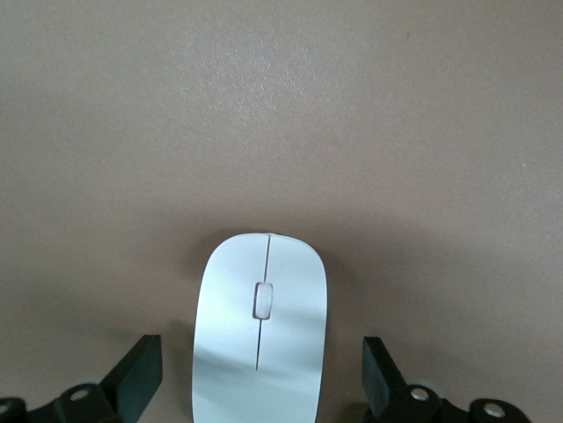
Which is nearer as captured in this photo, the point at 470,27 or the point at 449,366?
the point at 470,27

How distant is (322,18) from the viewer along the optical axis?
0.497 feet

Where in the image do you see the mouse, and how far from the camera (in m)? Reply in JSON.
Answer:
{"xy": [261, 330], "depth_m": 0.150}

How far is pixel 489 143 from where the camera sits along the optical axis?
0.516 feet

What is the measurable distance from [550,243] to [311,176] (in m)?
0.120

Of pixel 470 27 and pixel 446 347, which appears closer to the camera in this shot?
pixel 470 27

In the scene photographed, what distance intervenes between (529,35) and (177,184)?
17.3 cm

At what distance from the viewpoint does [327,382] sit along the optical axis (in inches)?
6.87

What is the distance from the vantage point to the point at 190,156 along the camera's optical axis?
161 millimetres

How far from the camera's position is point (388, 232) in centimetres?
16.4

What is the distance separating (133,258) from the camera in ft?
0.554

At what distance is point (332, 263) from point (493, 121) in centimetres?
9.9

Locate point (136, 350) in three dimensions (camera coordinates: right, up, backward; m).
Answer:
(-0.059, -0.053, -0.134)

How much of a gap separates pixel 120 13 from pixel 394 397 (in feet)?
0.623

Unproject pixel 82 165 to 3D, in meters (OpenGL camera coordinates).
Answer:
(-0.097, 0.024, -0.163)

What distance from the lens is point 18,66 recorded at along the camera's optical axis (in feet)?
0.516

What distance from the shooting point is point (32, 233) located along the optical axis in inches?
6.63
